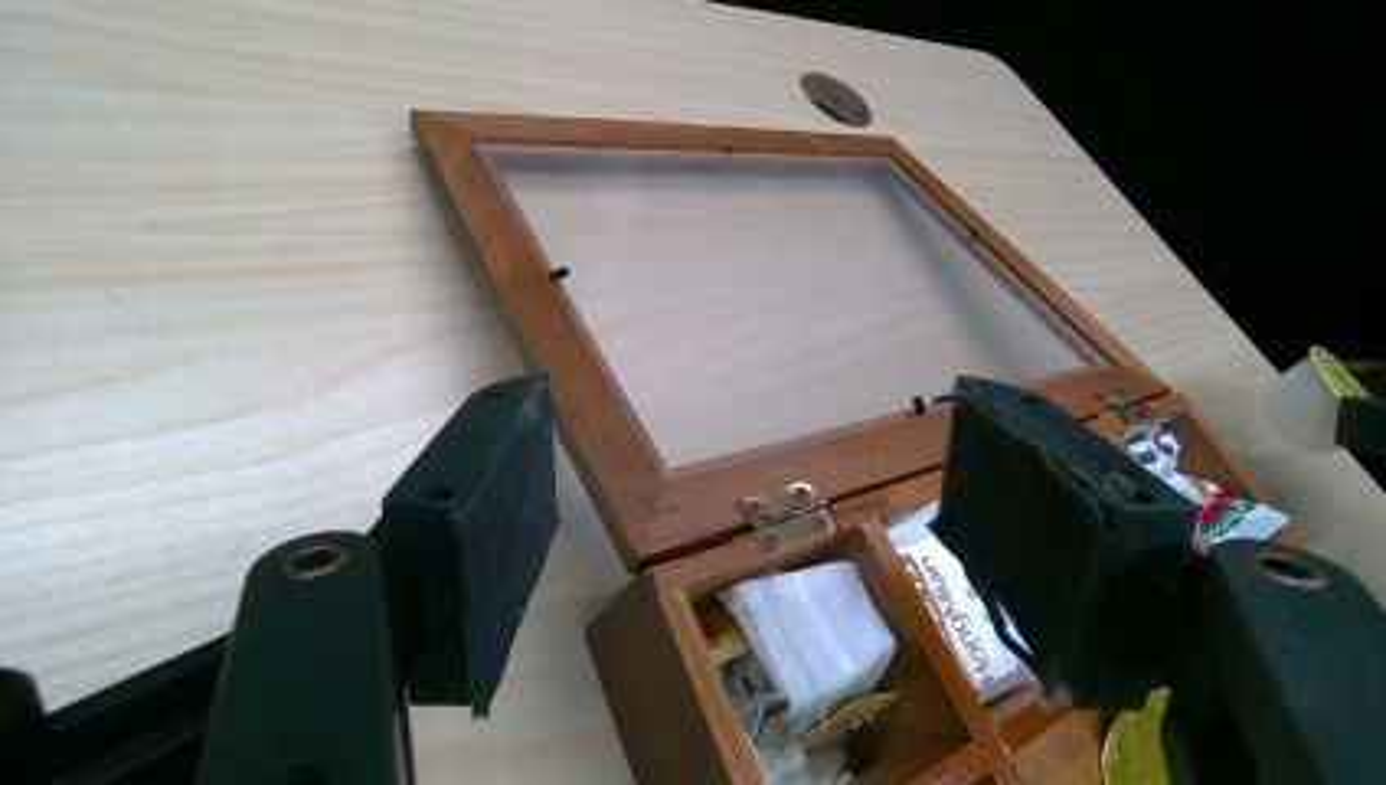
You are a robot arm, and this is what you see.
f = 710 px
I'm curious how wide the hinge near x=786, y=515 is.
Just about 0.6 in.
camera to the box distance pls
11.9 in from the camera.
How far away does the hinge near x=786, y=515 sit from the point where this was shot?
Looks like 7.1 in.
